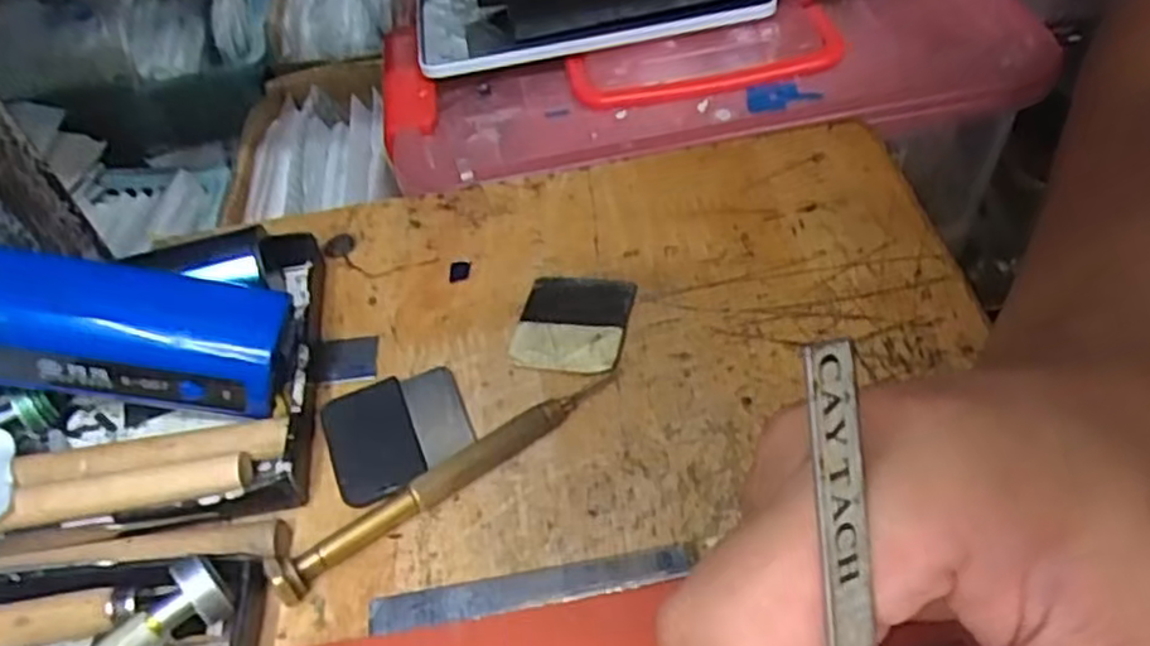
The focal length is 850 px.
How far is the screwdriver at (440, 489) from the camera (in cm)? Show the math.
Edges: (269, 578), (616, 375)
Physical size parallel to the image plane: about 11.4 cm
Size in pixels = sqrt((616 - 269)^2 + (578 - 375)^2) = 402 px
Depth = focal length * physical size / size in pixels = 850 * 11.4 / 402 = 24.1 cm
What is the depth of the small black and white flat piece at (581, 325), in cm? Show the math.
Edges: (515, 326), (627, 325)
Physical size parallel to the image plane: about 3.7 cm
Size in pixels = sqrt((627 - 515)^2 + (326 - 325)^2) = 112 px
Depth = focal length * physical size / size in pixels = 850 * 3.7 / 112 = 28.1 cm
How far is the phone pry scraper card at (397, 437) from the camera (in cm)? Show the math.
Edges: (330, 460), (465, 407)
Physical size parallel to the image plane: about 4.4 cm
Size in pixels = sqrt((465 - 330)^2 + (460 - 407)^2) = 145 px
Depth = focal length * physical size / size in pixels = 850 * 4.4 / 145 = 25.8 cm
